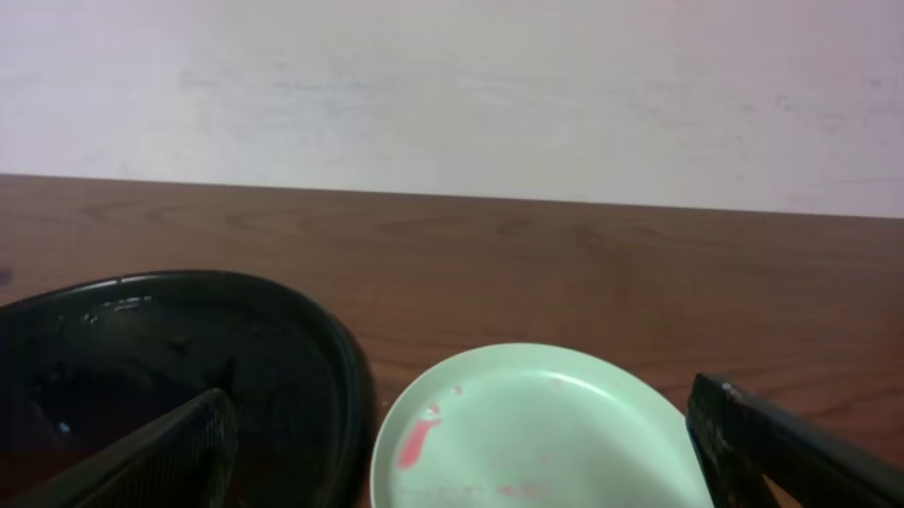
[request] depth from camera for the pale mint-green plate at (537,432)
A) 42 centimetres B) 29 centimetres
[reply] B) 29 centimetres
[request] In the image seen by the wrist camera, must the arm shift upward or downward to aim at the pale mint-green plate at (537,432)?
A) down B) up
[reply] A) down
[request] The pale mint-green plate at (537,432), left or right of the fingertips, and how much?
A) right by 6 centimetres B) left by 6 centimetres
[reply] A) right by 6 centimetres
